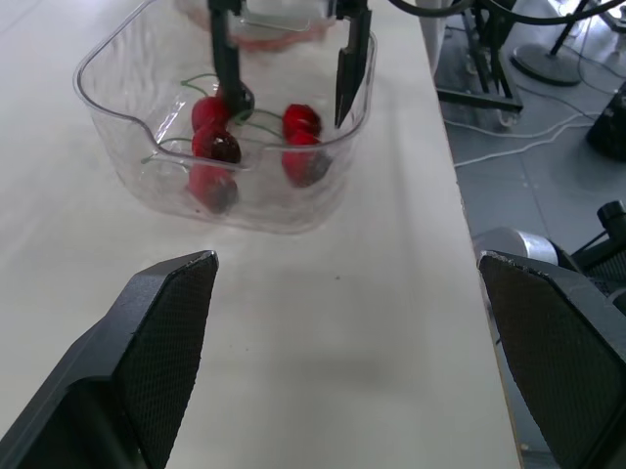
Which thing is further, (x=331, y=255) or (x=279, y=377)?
(x=331, y=255)

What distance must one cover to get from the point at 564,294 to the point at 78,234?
0.234 m

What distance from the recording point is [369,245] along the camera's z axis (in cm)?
23.8

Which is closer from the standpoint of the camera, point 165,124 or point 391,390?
point 391,390

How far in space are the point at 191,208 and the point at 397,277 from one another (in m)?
0.132

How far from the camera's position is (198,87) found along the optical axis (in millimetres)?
311

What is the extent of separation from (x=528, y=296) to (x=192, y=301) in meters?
0.071

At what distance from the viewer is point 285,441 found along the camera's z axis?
163 millimetres

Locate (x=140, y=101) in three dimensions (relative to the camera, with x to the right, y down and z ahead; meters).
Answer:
(-0.130, -0.100, 0.285)

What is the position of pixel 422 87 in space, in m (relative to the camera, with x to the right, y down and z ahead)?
(0.102, -0.140, 0.364)

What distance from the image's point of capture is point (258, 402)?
6.77 inches

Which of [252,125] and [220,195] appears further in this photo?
[252,125]

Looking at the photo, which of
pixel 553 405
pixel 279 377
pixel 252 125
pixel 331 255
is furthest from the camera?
pixel 252 125

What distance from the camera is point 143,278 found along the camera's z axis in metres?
0.074

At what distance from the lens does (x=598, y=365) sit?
0.200 feet

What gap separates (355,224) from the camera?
0.247 metres

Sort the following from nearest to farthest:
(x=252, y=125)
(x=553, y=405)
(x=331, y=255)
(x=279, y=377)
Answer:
(x=553, y=405), (x=279, y=377), (x=331, y=255), (x=252, y=125)

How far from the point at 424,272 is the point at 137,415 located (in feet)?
0.638

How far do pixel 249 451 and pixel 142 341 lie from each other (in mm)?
119

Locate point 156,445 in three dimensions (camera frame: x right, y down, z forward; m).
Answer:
(-0.027, 0.036, 0.066)

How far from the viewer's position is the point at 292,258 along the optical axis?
22.5 cm

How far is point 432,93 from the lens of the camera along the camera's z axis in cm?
36.0

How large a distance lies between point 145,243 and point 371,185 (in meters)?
0.152
